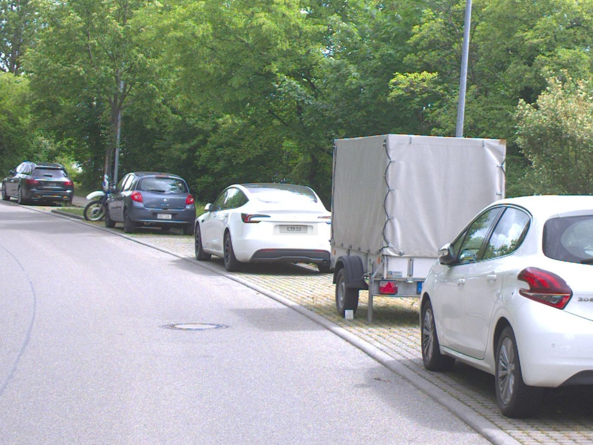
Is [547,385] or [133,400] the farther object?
[133,400]

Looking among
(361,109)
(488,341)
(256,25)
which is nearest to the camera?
(488,341)

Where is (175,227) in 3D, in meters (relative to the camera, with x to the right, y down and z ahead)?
(-2.94, 0.12, 36.24)

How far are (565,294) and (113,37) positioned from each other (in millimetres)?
35056

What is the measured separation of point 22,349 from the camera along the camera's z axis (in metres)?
14.0

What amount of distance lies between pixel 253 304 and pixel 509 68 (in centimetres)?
1050

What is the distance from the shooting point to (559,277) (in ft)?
31.1

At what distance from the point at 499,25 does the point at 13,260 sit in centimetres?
1029

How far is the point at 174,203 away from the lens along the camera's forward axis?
3567 cm

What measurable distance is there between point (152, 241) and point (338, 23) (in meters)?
6.95

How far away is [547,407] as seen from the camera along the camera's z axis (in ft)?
31.4

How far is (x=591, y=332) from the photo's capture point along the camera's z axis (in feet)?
30.4

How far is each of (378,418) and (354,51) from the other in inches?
918

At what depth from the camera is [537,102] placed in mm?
27692

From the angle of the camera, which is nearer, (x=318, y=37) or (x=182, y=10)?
(x=318, y=37)

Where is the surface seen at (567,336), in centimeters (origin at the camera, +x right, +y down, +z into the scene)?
(169, 71, 933)

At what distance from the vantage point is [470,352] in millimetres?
11270

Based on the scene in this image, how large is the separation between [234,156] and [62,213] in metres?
7.04

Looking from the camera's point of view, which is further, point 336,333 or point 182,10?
point 182,10

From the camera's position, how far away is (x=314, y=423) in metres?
9.99

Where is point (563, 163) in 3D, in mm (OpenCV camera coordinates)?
(4229, -928, 23673)

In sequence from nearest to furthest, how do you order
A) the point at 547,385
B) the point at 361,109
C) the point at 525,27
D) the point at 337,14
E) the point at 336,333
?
the point at 547,385
the point at 336,333
the point at 525,27
the point at 361,109
the point at 337,14

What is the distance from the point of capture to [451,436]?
9.46 m
